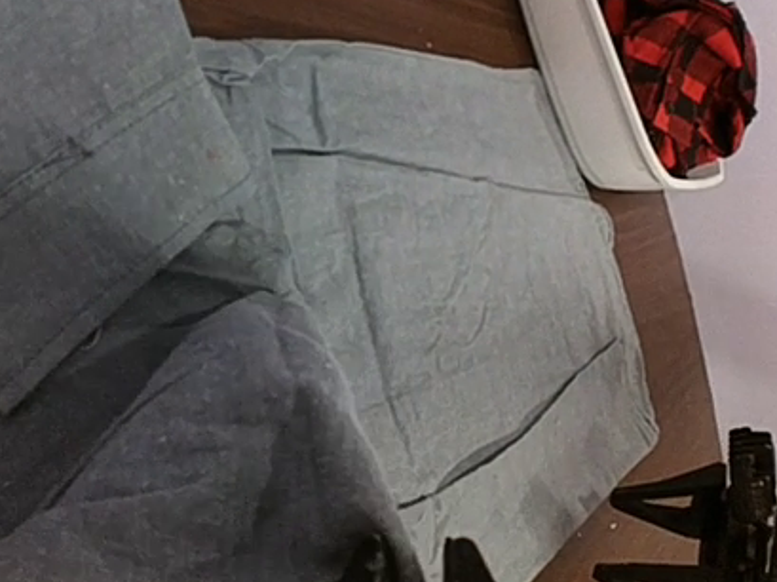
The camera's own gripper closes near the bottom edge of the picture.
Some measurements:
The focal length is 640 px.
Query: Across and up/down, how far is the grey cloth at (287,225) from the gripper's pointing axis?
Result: 5.7 cm to the left, 2.4 cm down
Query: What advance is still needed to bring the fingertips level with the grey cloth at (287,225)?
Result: 19.1 cm
